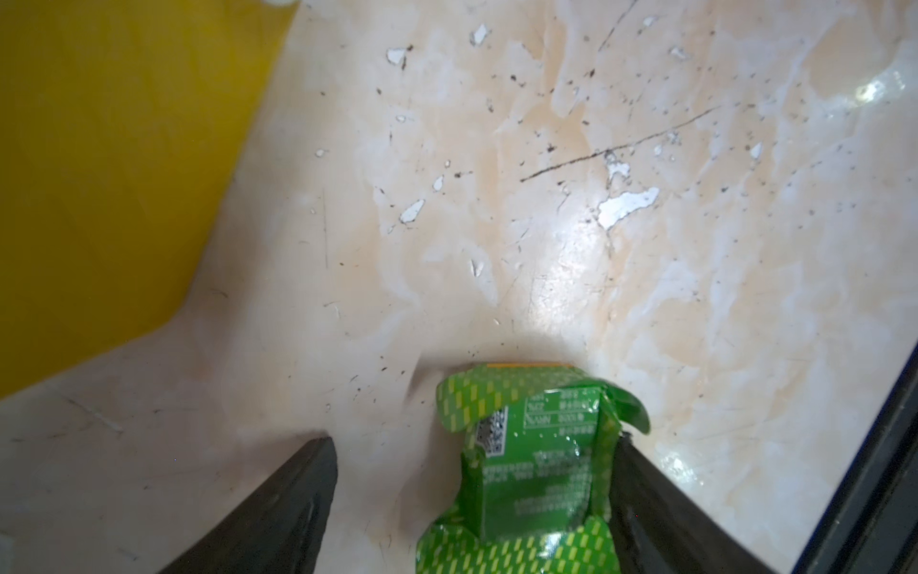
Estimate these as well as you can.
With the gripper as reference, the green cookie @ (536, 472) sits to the right.
